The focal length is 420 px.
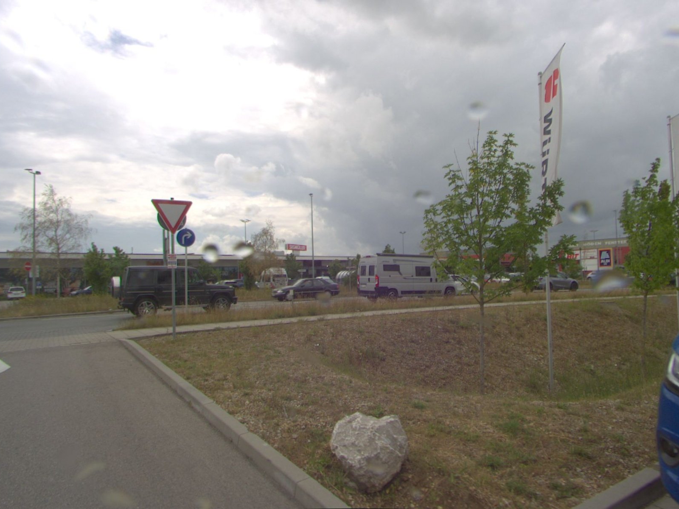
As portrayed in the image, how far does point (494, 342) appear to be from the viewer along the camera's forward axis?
12.0 metres

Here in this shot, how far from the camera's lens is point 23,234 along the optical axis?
2942 cm

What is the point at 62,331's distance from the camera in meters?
12.4

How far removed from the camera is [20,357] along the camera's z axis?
7399 mm

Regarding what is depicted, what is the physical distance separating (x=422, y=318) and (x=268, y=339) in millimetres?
5027

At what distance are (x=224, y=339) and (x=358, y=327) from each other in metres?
3.56

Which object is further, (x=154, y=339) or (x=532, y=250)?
(x=154, y=339)

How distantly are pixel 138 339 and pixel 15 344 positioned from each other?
265cm

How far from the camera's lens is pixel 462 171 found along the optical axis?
857 cm

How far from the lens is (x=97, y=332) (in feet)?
37.1

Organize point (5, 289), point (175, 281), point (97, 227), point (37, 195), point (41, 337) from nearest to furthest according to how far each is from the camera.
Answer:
point (41, 337) → point (175, 281) → point (97, 227) → point (37, 195) → point (5, 289)

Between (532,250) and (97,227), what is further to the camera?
(97,227)

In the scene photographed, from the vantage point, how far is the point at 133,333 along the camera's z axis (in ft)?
34.6

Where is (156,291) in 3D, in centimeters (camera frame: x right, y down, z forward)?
(-703, 138, 1636)

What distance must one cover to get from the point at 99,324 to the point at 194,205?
7407 mm

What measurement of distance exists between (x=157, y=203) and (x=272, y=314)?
19.5 ft

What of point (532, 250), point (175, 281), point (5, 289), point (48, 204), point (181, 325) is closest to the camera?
point (532, 250)

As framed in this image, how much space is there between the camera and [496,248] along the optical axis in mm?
8631

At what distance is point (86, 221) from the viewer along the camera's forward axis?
3079 cm

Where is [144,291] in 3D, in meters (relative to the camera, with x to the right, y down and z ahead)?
(-7.40, 1.37, 16.11)

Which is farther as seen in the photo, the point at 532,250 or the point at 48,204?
the point at 48,204

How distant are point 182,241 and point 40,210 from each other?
22238mm

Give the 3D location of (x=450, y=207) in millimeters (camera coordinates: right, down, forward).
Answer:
(2204, -897, 8148)
